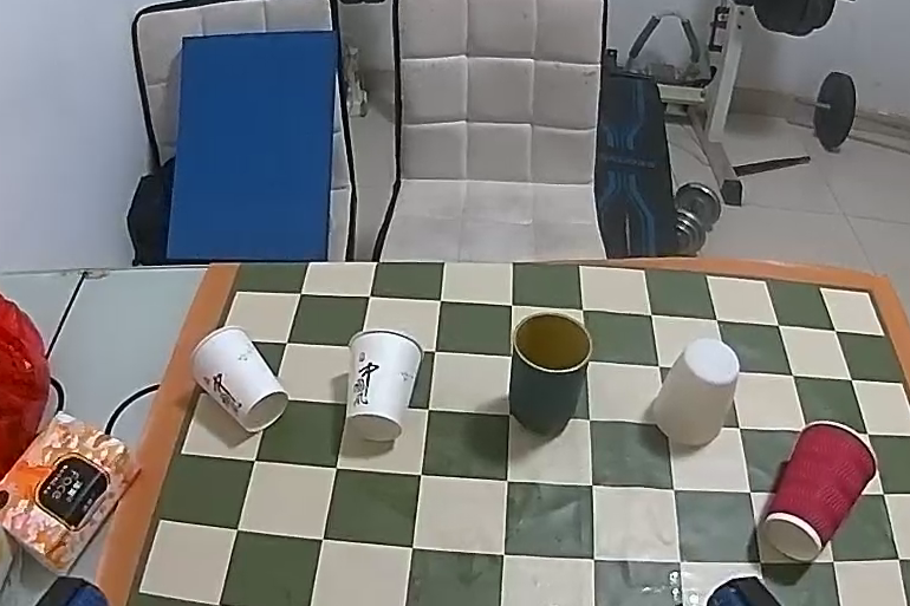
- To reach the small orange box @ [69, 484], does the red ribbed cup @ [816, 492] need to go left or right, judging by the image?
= left
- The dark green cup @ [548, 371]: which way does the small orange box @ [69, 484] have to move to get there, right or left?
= right
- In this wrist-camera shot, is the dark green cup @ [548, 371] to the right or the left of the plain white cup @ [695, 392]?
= left
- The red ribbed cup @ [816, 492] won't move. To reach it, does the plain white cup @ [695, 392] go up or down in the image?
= down
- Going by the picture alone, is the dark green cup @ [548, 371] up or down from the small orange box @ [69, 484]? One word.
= up
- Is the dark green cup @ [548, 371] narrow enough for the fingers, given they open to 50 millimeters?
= No
